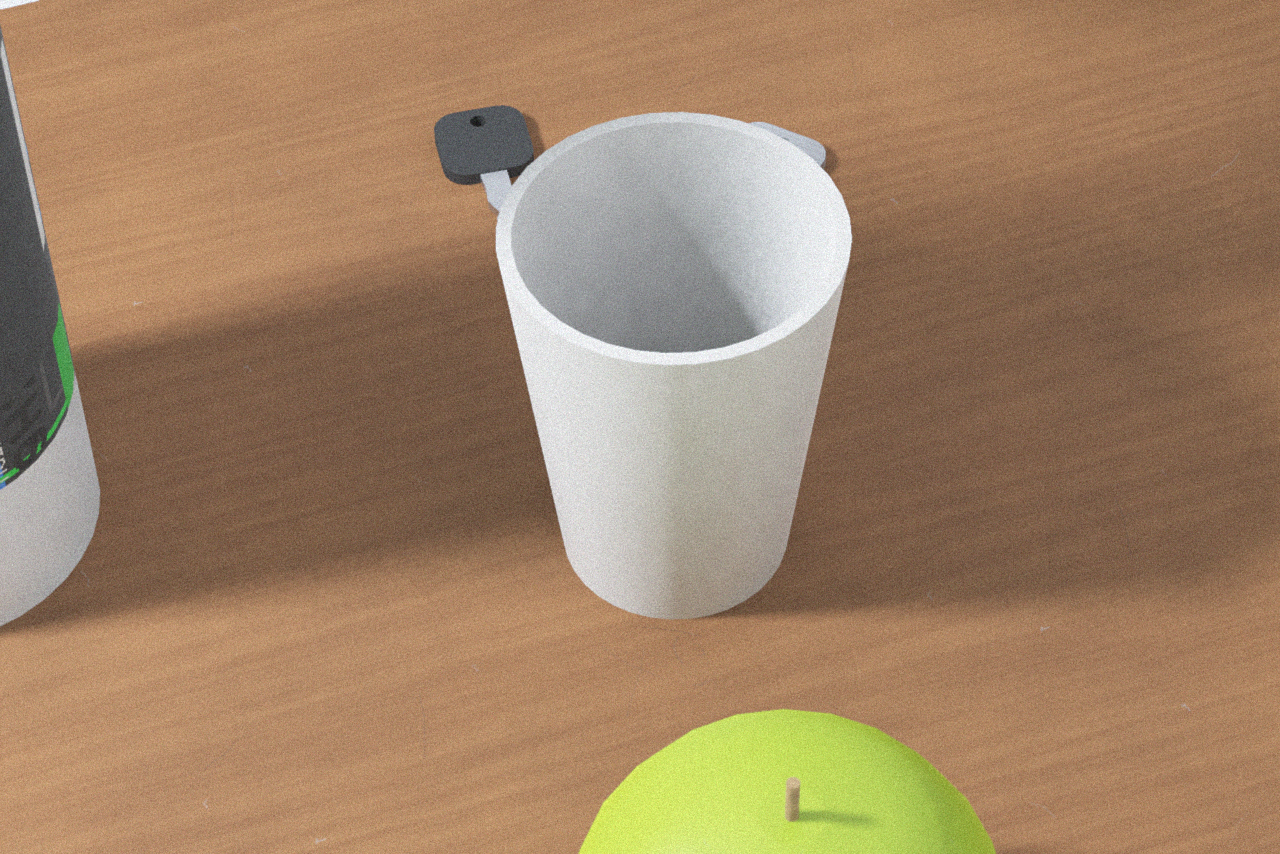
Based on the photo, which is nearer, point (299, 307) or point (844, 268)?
point (844, 268)

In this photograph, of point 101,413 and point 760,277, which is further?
point 101,413

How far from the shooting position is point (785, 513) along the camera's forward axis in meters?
0.68

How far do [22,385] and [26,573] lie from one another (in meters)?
0.05

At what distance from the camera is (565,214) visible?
659mm

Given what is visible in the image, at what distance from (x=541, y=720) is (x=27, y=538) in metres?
0.12

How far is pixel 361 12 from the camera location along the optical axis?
819mm

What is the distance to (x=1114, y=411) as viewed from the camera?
0.72m

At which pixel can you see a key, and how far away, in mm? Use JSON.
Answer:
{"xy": [484, 149], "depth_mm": 779}

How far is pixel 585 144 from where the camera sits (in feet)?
2.14

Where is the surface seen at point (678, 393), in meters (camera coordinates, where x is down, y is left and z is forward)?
(-0.007, -0.007, 0.618)

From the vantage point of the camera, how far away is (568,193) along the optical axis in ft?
2.15

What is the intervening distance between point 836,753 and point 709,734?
2.5cm

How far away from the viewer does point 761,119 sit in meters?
0.79

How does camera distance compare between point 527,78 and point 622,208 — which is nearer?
point 622,208

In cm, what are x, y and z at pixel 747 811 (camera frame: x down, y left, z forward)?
(6.8, -1.9, 56.1)

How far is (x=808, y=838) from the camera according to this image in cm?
55.7

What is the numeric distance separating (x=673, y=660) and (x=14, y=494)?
143 millimetres
